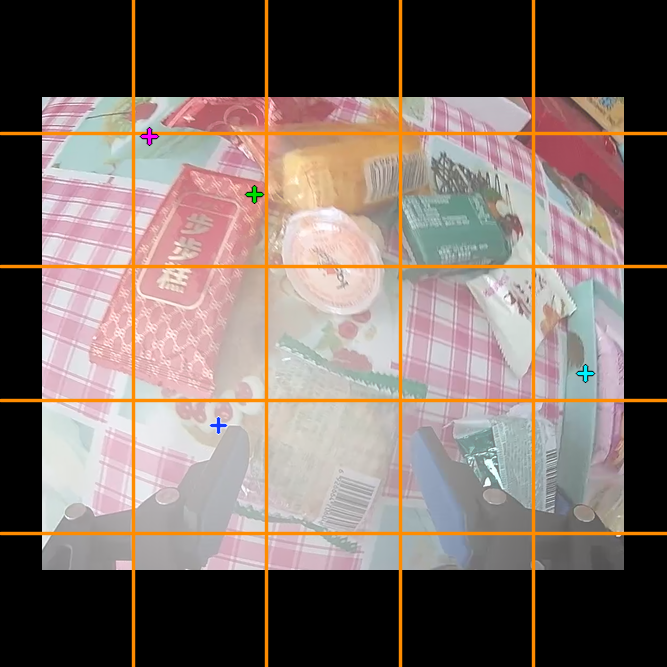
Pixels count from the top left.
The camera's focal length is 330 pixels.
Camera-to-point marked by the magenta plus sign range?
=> Roughly 6.2 inches.
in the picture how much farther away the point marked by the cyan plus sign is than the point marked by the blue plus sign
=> Roughly 1.5 inches.
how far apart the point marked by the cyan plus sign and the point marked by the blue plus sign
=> Roughly 8.5 inches.
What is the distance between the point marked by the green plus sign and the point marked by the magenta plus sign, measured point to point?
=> Roughly 3.8 inches.
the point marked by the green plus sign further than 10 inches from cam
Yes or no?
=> No.
